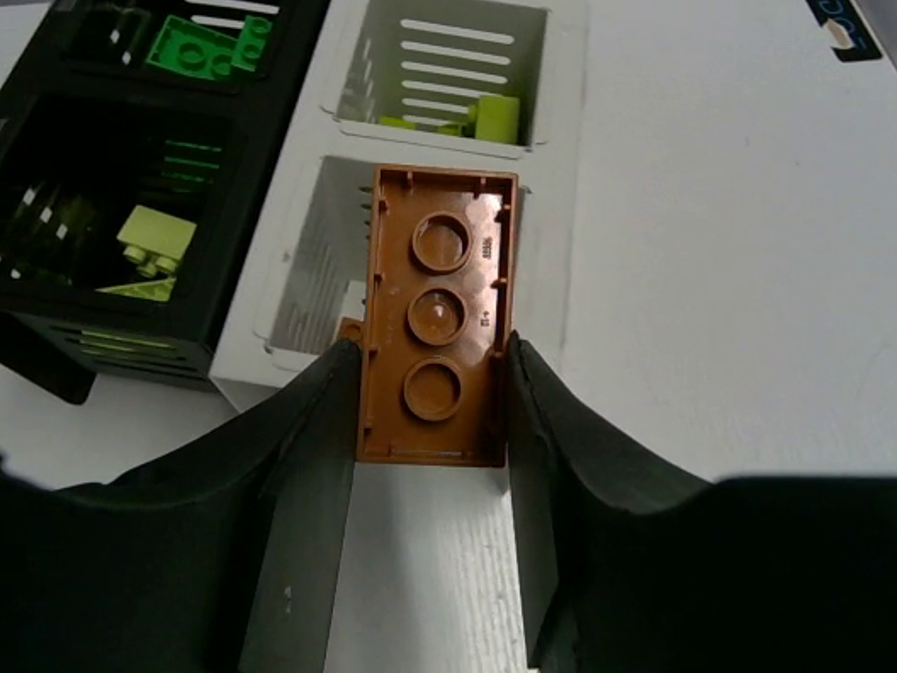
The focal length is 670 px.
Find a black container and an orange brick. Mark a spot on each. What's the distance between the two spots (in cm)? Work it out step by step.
Black container: pixel (21, 135), depth ≈ 23.8 cm
Orange brick: pixel (434, 316), depth ≈ 14.4 cm
Offset across the image ≈ 16.5 cm
Depth offset = 23.8 - 14.4 = 9.4 cm
Distance = √(offset across the image² + depth offset²) = √(16.5² + 9.4²) = 19.0 cm
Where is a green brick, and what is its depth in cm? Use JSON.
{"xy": [211, 50], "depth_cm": 32.5}
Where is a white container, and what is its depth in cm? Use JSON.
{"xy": [563, 85], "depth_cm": 26.1}
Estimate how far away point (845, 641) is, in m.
0.03
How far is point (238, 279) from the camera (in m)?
0.22
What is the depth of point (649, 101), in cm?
43.0
